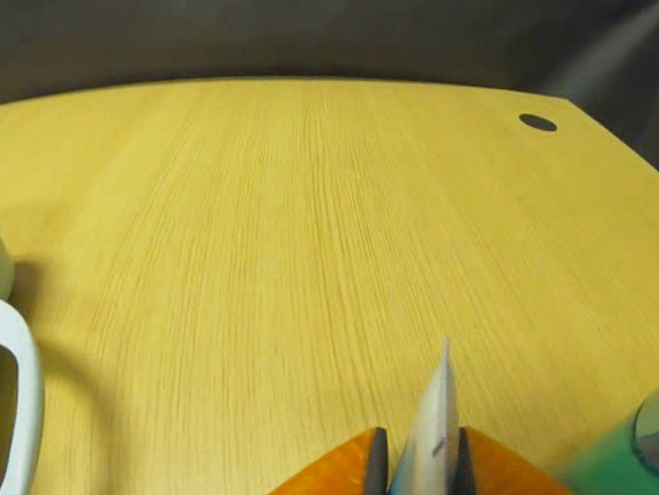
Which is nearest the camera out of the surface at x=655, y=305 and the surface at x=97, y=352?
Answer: the surface at x=97, y=352
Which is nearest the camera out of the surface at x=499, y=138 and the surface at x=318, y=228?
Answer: the surface at x=318, y=228
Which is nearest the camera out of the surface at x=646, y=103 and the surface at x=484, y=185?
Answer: the surface at x=484, y=185
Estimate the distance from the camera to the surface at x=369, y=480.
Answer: 104 millimetres
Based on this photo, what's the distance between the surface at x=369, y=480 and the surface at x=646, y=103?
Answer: 733 millimetres
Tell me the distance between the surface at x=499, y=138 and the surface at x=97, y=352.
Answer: 440 millimetres
